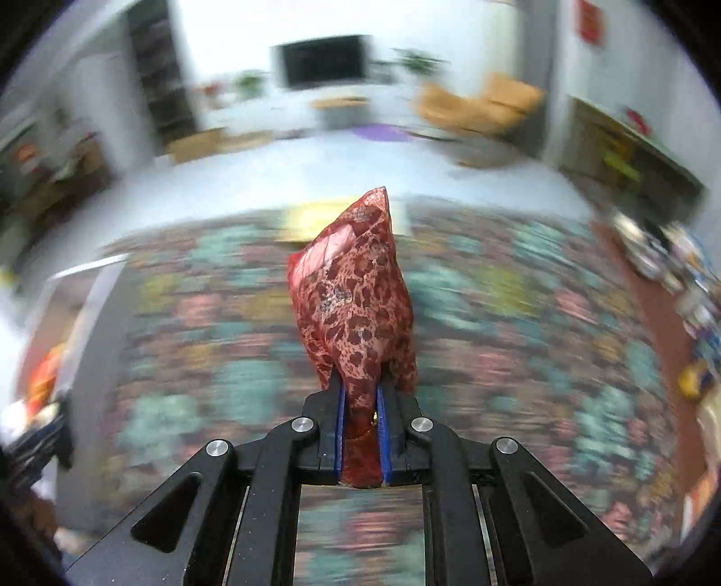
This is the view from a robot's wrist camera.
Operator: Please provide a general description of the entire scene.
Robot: A black two-fingered gripper is positioned above a surface with a multicoloured, mottled pattern, and a red patterned piece of fabric is at its fingertips. Beyond it is a blurred room with a pale floor, white walls, a dark screen, green plants and tan seating. Assorted items are visible along the left and right sides.
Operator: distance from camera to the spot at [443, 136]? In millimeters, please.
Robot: 1925
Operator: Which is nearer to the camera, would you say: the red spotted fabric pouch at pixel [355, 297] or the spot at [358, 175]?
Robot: red spotted fabric pouch at pixel [355, 297]
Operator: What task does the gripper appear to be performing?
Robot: Grasping and lifting a fabric item
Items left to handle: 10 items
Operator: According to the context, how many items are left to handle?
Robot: There are 10 items left to handle.
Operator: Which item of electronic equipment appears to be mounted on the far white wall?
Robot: A dark flat screen
